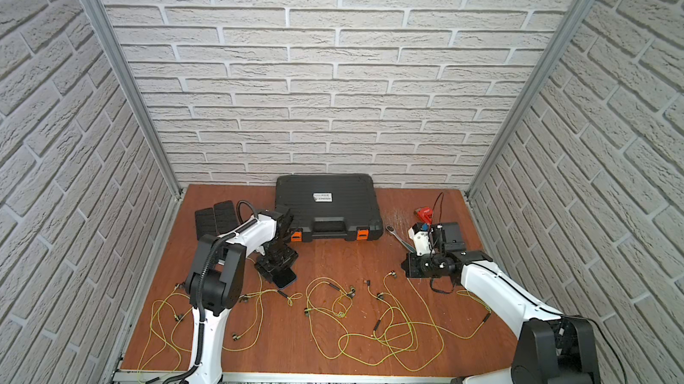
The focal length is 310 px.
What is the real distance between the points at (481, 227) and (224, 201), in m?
0.99
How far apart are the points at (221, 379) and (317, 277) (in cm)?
41.8
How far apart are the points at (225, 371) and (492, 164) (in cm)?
111.9
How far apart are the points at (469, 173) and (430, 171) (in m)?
0.16
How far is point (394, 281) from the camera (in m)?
0.99
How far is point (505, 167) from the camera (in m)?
1.07
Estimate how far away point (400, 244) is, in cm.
107.3
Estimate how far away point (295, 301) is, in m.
0.94
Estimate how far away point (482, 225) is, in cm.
120.3
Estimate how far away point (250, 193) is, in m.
1.24
